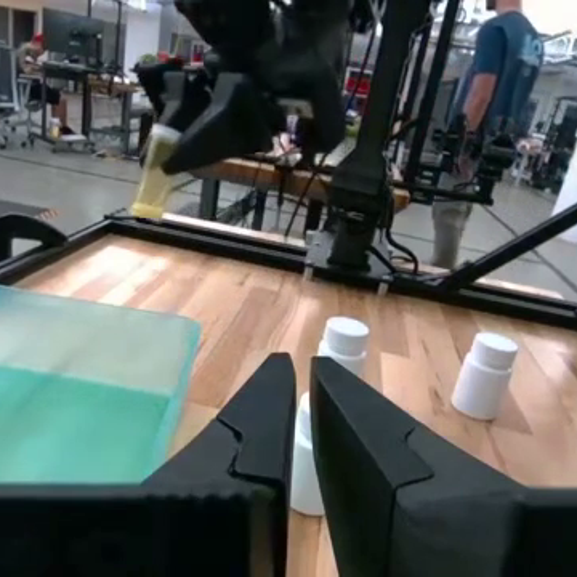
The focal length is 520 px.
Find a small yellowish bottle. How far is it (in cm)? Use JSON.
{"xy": [156, 183], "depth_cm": 35.6}
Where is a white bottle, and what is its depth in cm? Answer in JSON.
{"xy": [484, 377], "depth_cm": 45.5}
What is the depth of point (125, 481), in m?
0.330
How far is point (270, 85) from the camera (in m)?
0.351
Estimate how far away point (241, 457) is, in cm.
6.5
